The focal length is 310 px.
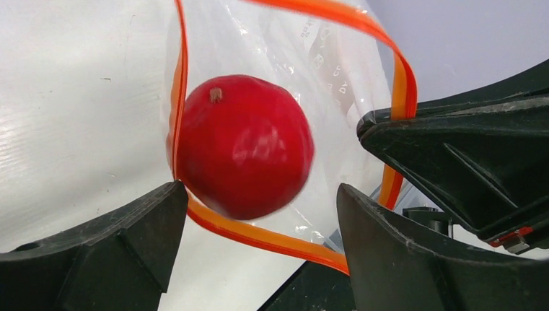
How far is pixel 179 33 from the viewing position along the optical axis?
13.56 inches

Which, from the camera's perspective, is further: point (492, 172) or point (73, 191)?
point (73, 191)

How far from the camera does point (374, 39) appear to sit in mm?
694

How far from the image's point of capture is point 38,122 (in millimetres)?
245

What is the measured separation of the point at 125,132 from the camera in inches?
11.54

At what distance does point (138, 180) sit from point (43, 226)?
0.08 metres

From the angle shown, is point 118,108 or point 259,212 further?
point 118,108

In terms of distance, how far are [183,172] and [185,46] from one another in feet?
0.78

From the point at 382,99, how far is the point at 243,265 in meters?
0.49

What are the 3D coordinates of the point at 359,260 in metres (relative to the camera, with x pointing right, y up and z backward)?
(0.030, -0.037, -0.110)

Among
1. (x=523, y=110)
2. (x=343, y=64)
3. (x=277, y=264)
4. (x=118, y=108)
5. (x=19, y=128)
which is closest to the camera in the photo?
(x=523, y=110)

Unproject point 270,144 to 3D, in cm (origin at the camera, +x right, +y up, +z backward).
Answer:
(-0.2, 0.5, -14.5)

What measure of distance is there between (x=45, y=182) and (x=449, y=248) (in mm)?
281

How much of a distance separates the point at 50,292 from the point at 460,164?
16.1 cm

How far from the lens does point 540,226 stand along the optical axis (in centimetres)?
15.1

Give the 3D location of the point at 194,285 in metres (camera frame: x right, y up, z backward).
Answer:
(-0.084, -0.136, -0.327)

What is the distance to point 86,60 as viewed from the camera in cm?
27.4

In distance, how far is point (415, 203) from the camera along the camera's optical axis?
21.04 inches

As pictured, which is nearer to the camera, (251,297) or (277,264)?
(251,297)

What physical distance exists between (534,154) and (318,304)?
0.39 m

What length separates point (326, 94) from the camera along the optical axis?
1.767ft

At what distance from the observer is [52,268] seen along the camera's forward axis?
0.197 ft

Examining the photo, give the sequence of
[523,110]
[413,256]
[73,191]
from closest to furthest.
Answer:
[413,256] < [523,110] < [73,191]
